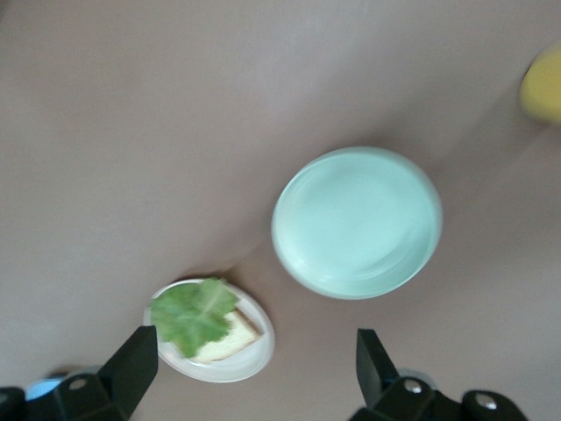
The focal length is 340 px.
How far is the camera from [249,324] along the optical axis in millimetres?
508

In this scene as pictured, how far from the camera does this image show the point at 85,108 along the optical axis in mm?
431

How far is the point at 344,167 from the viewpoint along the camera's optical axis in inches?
15.86

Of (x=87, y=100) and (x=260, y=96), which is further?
(x=87, y=100)

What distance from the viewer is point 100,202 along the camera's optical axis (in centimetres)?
48.2

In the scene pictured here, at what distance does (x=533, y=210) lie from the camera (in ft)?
1.321

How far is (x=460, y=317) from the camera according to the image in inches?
18.64

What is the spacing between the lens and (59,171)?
471mm

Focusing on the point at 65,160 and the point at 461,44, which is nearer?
the point at 461,44

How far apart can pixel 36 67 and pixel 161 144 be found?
0.179 meters

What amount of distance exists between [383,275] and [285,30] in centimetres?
32.2

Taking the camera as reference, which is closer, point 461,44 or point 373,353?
point 373,353

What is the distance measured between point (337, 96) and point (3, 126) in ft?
1.468

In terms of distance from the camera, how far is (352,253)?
17.76 inches

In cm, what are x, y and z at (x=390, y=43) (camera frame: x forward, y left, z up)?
(35.6, -11.4, 17.8)

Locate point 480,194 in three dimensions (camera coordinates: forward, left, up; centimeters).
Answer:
(40.4, -23.7, 2.1)

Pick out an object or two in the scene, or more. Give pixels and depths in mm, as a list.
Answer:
- yellow squeeze bottle (543, 83): 324 mm

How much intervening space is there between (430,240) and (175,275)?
0.362 meters
